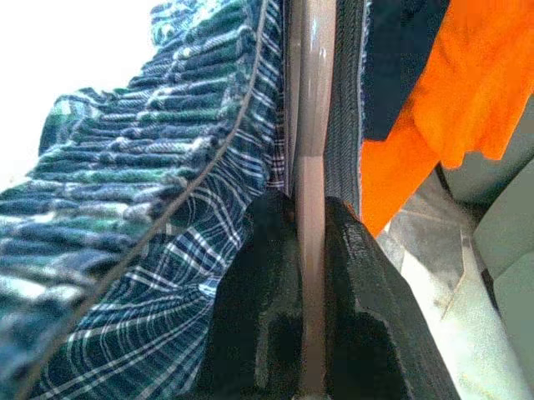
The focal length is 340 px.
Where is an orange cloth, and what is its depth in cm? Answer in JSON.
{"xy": [465, 103], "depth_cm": 49.4}
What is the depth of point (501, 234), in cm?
85.8
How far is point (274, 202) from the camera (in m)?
0.080
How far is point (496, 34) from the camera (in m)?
0.448
